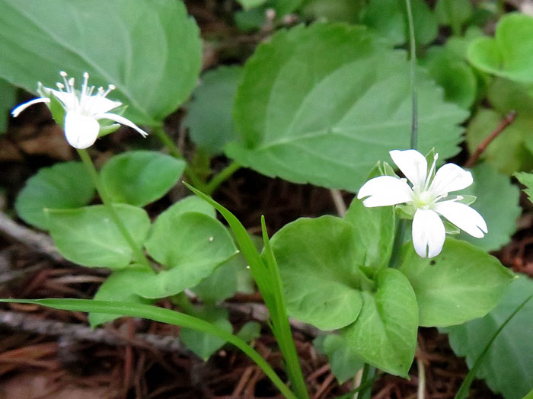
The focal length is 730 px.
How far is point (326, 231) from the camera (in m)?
0.106
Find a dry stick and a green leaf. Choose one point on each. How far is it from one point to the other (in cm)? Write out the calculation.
Dry stick: pixel (490, 138), depth ≈ 14.5 cm
Green leaf: pixel (333, 108), depth ≈ 14.1 cm
Difference across the image ≈ 3.2 cm
Depth difference = 14.5 − 14.1 = 0.4 cm
Distance = √(difference across the image² + depth difference²) = √(3.2² + 0.4²) = 3.2 cm
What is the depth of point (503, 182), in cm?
14.0
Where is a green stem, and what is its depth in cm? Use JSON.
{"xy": [111, 209], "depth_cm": 10.8}
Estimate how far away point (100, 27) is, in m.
0.140
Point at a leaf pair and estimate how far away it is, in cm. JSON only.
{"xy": [377, 291], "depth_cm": 10.4}
